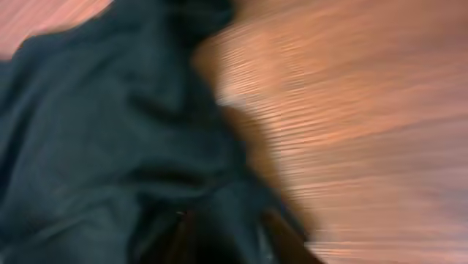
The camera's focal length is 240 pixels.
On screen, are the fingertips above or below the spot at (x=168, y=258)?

The fingertips appear above the spot at (x=168, y=258) in the picture.

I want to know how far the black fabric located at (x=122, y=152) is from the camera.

Maybe 23.7 cm.

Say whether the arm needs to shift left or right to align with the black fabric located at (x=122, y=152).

Left.

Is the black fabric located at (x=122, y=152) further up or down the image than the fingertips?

In the image, the black fabric located at (x=122, y=152) appears further up.

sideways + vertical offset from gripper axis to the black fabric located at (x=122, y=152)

Move 11.0 cm left and 4.7 cm down.

